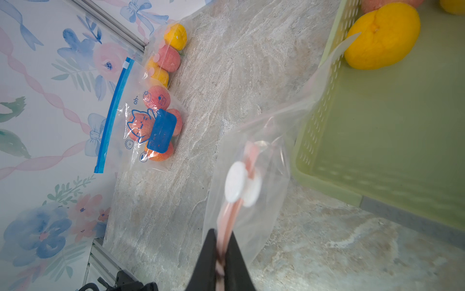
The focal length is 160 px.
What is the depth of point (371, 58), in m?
0.195
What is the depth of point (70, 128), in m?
0.527
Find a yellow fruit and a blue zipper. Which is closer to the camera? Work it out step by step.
Yellow fruit: at (175, 37), depth ≈ 45.0 cm
Blue zipper: at (128, 64), depth ≈ 34.5 cm
Compare the depths: 34.5 < 45.0
Answer: blue zipper
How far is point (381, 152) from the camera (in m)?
0.205
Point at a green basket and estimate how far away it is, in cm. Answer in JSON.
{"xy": [378, 153], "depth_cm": 20.6}
